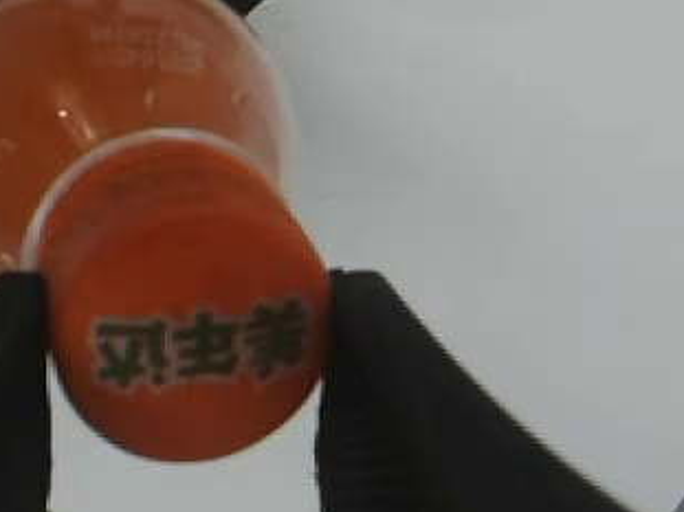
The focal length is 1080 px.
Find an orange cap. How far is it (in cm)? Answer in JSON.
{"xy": [188, 282], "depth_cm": 10.7}
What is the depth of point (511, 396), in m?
0.427
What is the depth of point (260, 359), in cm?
10.6
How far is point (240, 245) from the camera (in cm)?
10.7
